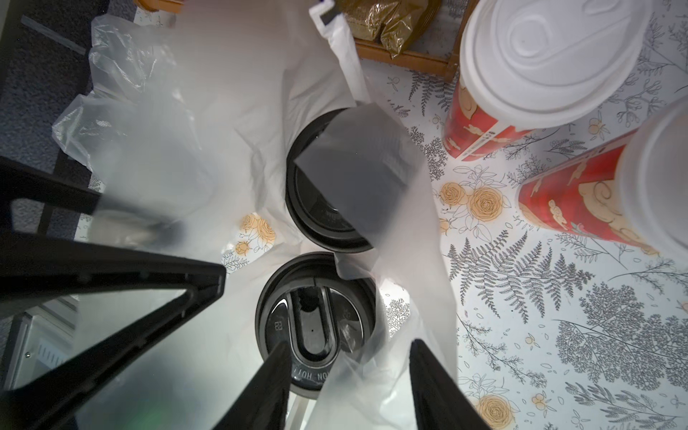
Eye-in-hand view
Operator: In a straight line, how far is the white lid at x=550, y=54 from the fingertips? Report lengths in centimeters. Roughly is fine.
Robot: 17 cm.
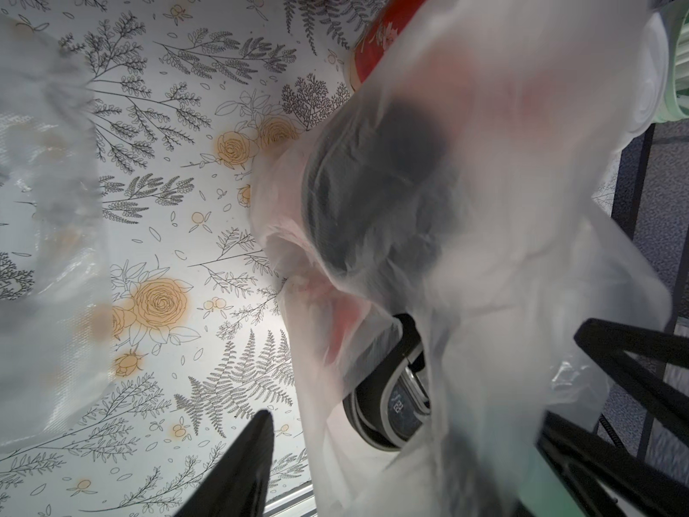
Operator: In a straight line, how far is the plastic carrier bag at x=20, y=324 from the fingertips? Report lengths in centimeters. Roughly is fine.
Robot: 27 cm.
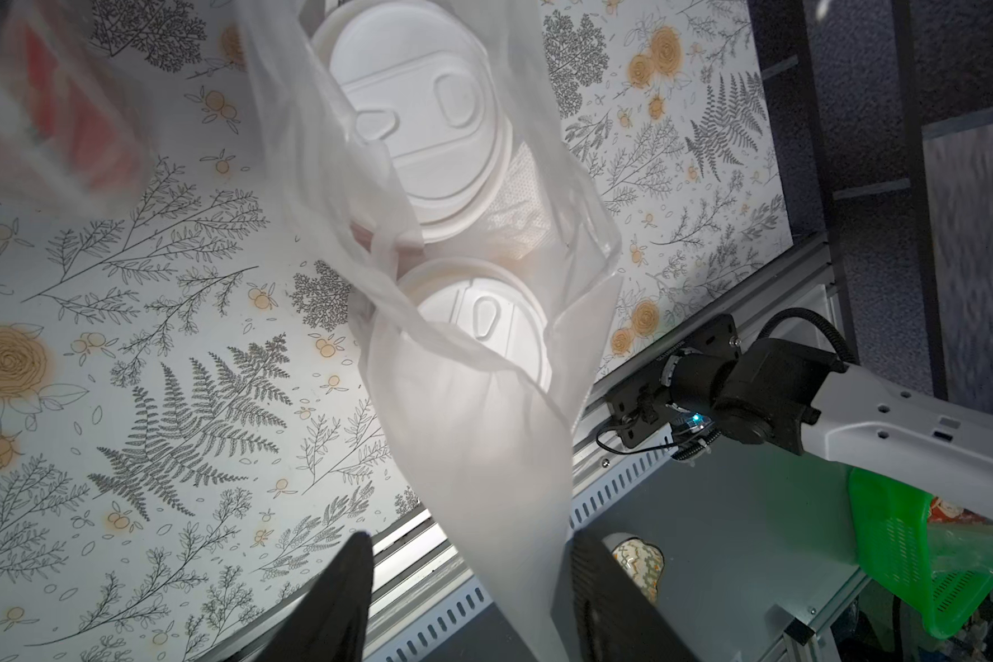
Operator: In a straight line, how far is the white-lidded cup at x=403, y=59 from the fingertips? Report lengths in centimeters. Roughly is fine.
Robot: 15 cm.
